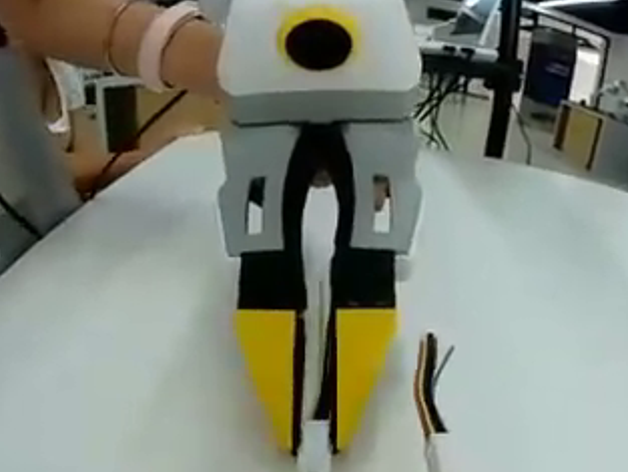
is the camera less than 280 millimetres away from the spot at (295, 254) Yep
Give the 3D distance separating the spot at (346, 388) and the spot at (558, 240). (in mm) 295 millimetres
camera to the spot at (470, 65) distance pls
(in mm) 519 millimetres
